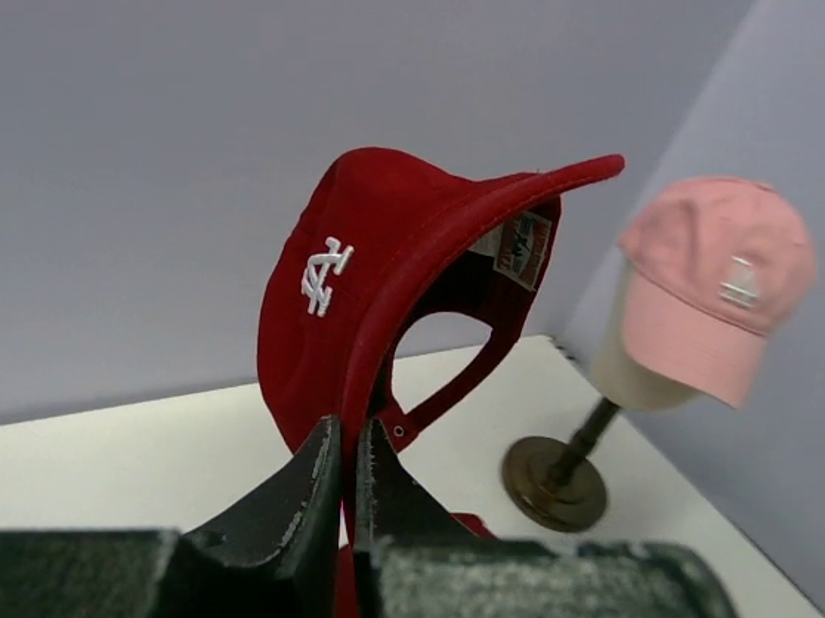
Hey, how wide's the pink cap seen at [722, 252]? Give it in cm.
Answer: Roughly 16.6 cm.
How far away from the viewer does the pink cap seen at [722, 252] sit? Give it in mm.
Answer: Somewhere near 517 mm.
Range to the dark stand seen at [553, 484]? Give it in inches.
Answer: The camera is 31.3 in from the dark stand seen at [553, 484].
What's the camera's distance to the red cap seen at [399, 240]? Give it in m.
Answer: About 0.152 m from the camera.
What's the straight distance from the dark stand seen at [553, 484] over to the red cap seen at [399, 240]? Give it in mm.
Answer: Straight line: 715 mm.
